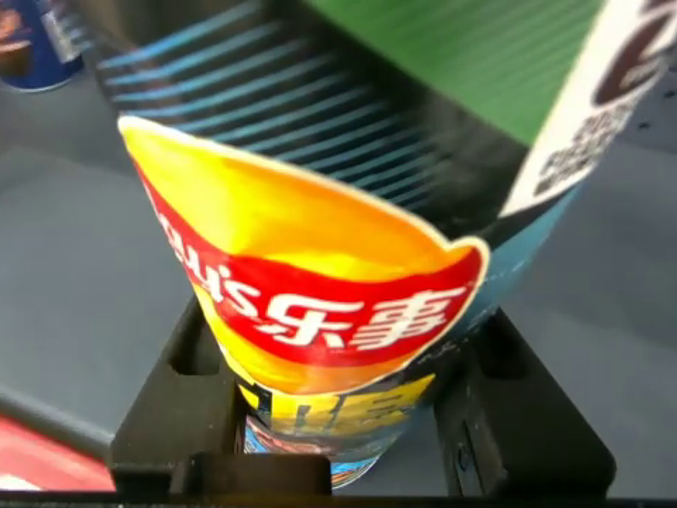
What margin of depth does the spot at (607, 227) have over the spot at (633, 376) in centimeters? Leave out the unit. 5.7
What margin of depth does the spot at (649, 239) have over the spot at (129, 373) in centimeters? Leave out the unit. 9.1
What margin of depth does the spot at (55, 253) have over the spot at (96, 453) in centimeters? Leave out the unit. 5.1
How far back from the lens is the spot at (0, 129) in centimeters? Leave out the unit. 28.3
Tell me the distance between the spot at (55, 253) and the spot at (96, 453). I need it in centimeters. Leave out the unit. 10.7
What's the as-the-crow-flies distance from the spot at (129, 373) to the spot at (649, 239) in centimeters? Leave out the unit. 29.3
